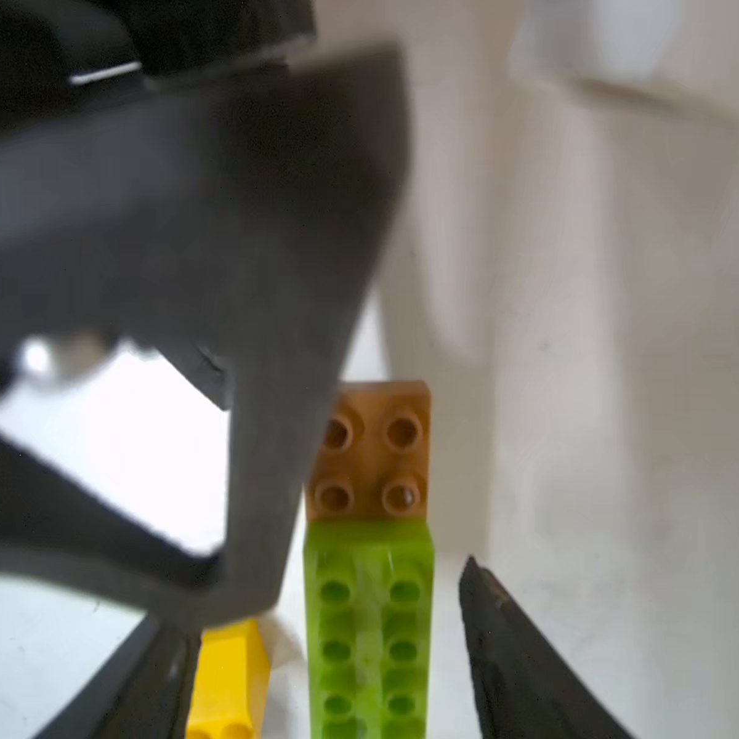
How far do you have to raise or lower the gripper, in its own frame, to point straight at the long lime plate at pixel column 369, row 614? Go 0.7cm down.
Relative to where the hand is now, is the long lime plate at pixel column 369, row 614 left or right? It's right for the long lime plate at pixel column 369, row 614.
